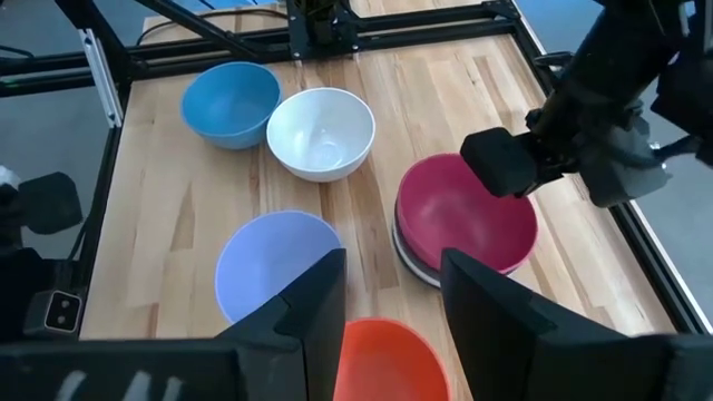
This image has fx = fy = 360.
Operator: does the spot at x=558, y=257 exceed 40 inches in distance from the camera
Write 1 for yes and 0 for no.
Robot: 0
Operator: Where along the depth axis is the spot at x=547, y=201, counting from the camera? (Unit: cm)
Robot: Roughly 52.2 centimetres.
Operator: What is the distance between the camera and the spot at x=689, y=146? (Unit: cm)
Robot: Roughly 24.6 centimetres.
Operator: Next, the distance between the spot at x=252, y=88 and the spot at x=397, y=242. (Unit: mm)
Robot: Roughly 352 millimetres.
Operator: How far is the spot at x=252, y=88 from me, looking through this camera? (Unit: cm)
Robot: Roughly 58.3 centimetres.
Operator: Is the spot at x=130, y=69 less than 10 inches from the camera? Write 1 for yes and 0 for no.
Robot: 0
